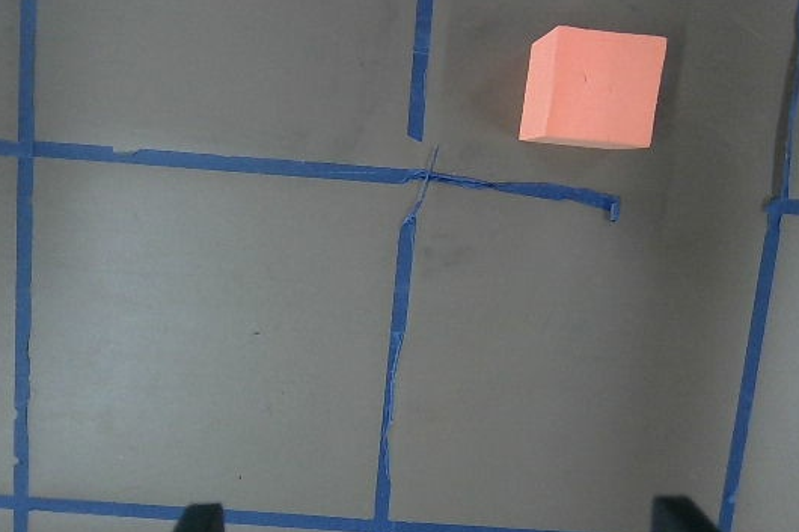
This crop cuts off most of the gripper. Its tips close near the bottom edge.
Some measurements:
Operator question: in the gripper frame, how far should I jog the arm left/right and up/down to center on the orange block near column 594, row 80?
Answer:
Go 10.2 cm right and 13.4 cm up.
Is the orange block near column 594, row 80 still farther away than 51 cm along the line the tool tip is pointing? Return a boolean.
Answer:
false
